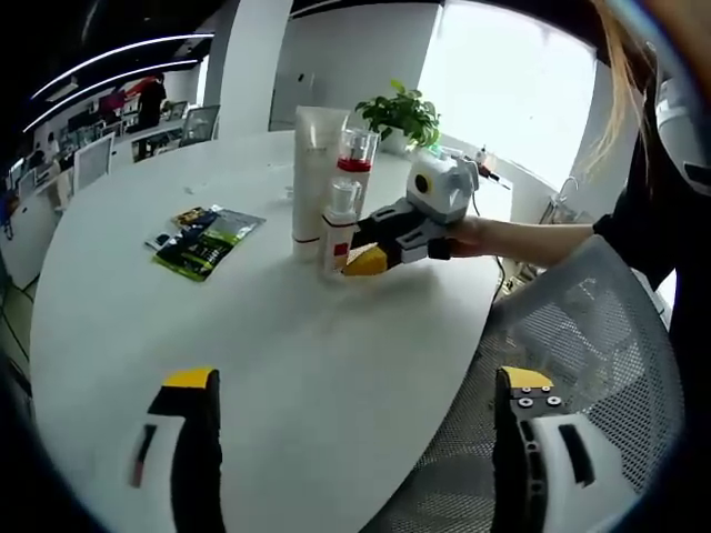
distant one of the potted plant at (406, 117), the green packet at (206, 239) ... potted plant
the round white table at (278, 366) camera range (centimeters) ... 18
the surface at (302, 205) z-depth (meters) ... 0.25
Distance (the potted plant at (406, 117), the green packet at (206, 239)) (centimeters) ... 93
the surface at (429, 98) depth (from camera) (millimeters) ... 1975
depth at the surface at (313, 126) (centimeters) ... 19
